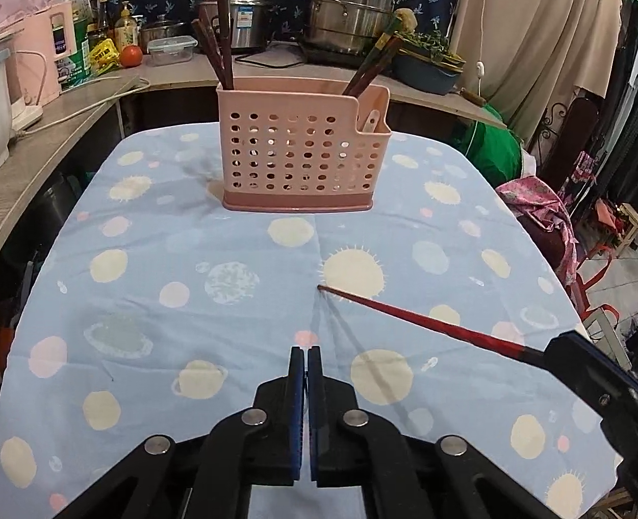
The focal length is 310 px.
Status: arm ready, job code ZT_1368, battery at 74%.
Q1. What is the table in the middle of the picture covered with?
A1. A light blue cloth with a pattern of pale round shapes

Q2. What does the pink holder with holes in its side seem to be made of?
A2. Plastic

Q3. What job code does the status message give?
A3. ZT_1368

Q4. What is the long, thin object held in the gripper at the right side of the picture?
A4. It is a dark red stick that looks like a chopstick.

Q5. The spot at 541,154 and the spot at 239,242: which is further from the camera? Answer in JSON.
A5. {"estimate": "spot at 541,154"}

Q6. What distance is the spot at 388,192 from the camera at in centimeters? Answer in JSON.
A6. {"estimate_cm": 42.4}

Q7. does the camera sit more than 46 centimeters from the pink perforated utensil basket at 303,147
Answer in JSON.
A7. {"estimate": false}

Q8. Which would the camera see as farther away: the spot at 238,385 or the spot at 340,28? Answer in JSON.
A8. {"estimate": "spot at 340,28"}

